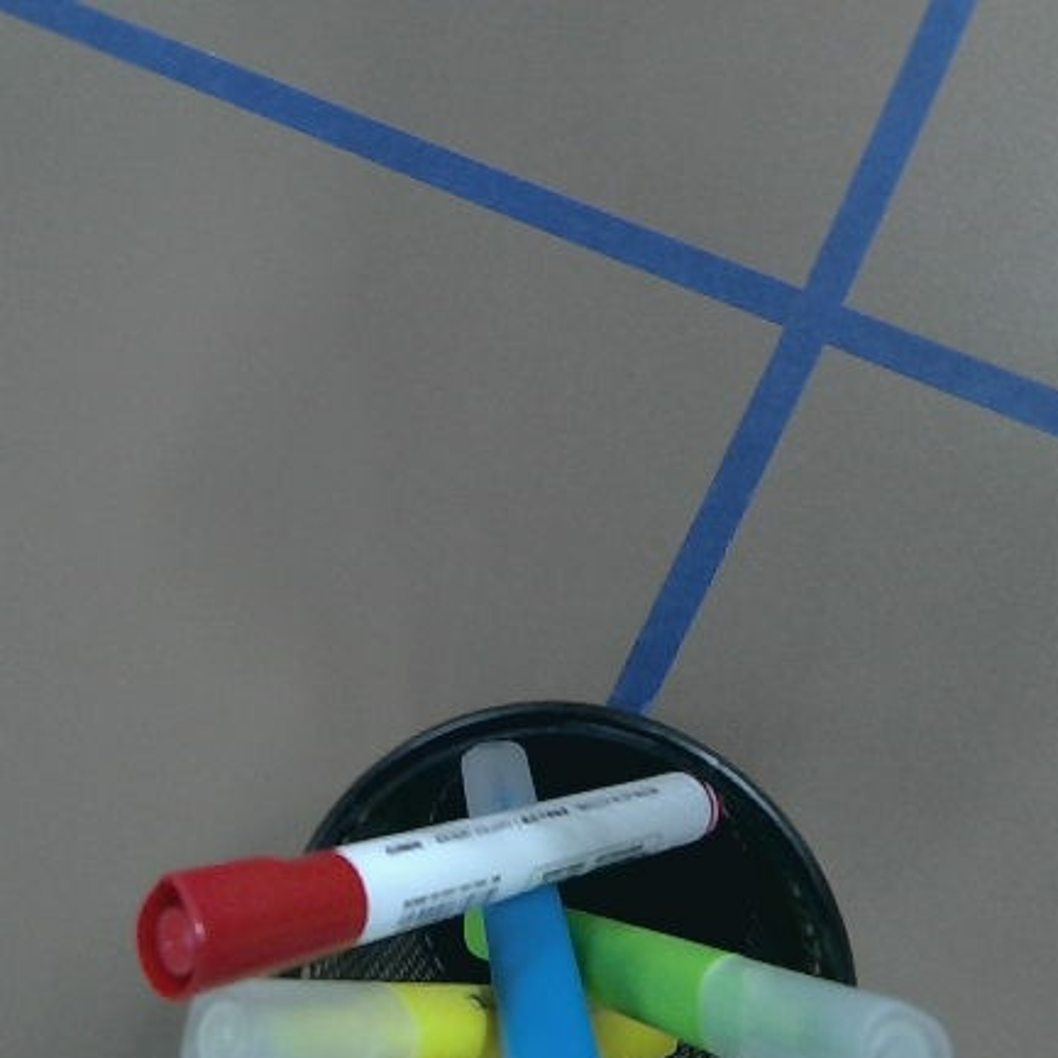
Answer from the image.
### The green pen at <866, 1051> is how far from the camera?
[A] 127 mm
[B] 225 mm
A

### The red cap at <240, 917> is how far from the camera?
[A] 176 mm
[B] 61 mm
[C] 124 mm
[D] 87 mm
C

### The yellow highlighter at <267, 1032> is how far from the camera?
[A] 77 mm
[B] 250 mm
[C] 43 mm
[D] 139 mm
D

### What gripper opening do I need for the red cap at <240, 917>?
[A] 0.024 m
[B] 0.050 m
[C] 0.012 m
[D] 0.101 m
C

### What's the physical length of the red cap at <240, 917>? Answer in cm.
2.6 cm

